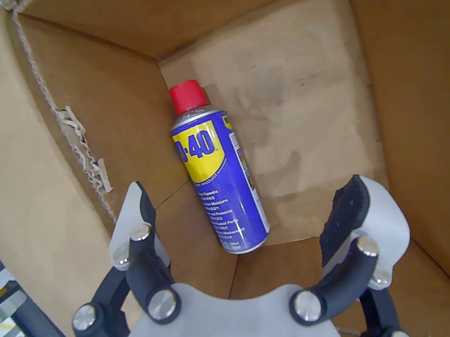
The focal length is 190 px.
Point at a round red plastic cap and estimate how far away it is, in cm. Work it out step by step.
Position in the image: (187, 94)
Endpoints: (173, 101), (202, 90)
Apparent size = sqrt((202 - 173)^2 + (101 - 90)^2) = 31 px
Actual size: about 3.1 cm
Depth = focal length * actual size / apparent size = 190 * 3.1 / 31 = 19.0 cm
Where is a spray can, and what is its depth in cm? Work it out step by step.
Position in the image: (204, 138)
Endpoints: (181, 83), (251, 250)
Apparent size = sqrt((251 - 181)^2 + (250 - 83)^2) = 181 px
Actual size: about 19.1 cm
Depth = focal length * actual size / apparent size = 190 * 19.1 / 181 = 20.0 cm
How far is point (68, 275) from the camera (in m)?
0.13
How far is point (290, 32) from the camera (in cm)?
19.7
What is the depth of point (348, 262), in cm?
6.6
